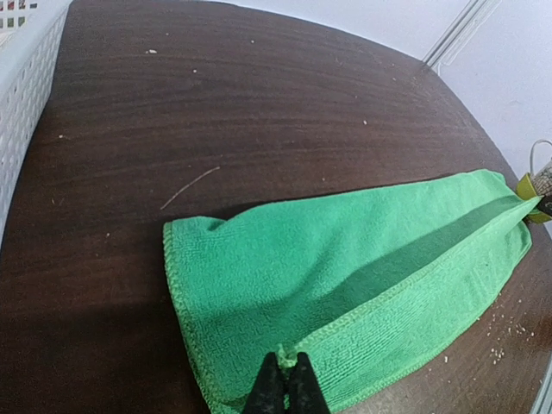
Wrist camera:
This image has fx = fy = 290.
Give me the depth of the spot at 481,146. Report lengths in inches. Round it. ~20 inches
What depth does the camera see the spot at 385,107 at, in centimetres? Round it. ~38 centimetres
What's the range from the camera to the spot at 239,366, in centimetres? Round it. ~13 centimetres
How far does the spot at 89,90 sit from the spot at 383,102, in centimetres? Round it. ~37 centimetres
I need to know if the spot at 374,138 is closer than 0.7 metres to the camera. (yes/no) yes
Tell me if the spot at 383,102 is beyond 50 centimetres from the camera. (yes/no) no
